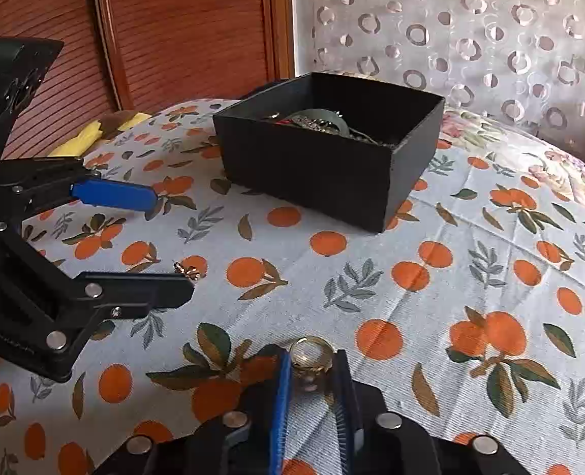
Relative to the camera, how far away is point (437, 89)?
170.1 centimetres

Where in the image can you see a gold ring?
(310, 354)

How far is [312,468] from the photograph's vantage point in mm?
92

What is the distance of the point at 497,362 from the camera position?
0.370 feet

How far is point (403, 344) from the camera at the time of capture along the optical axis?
4.99 inches

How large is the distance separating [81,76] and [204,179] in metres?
0.780

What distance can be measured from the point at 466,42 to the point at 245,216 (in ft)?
6.478

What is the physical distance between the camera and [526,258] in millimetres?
157

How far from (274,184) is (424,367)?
144 mm

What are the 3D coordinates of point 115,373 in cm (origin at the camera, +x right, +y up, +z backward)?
(-8.9, -6.3, -12.5)

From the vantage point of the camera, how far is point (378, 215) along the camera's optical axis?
0.169 metres

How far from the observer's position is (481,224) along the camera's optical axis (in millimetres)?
182

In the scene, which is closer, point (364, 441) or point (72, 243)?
point (364, 441)

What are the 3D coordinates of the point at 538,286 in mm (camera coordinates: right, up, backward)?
(144, -23, -141)

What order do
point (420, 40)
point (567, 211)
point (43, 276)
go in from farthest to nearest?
point (420, 40)
point (567, 211)
point (43, 276)

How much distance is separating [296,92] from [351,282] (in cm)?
18.4

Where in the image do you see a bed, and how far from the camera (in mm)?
(490, 265), 156 mm

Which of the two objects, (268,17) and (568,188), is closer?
(568,188)

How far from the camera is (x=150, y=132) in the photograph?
1.153 ft
